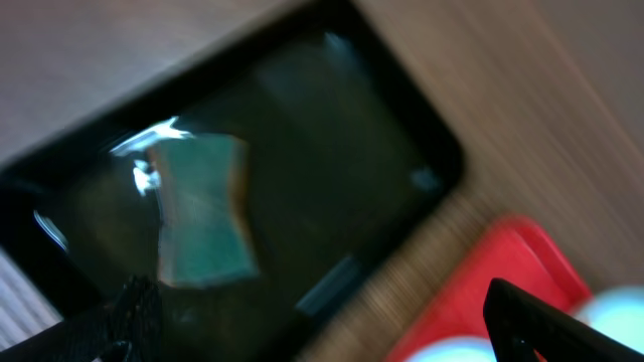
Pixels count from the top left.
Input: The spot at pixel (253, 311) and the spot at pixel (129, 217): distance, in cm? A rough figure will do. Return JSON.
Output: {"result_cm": 10}
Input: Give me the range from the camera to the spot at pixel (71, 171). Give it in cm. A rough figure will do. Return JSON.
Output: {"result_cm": 21}
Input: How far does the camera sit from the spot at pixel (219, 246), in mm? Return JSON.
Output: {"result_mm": 228}
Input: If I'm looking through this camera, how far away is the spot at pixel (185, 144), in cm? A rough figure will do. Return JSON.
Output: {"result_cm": 23}
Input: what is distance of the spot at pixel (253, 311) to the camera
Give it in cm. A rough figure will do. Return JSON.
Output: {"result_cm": 23}
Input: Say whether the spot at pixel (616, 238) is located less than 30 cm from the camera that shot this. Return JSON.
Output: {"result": false}
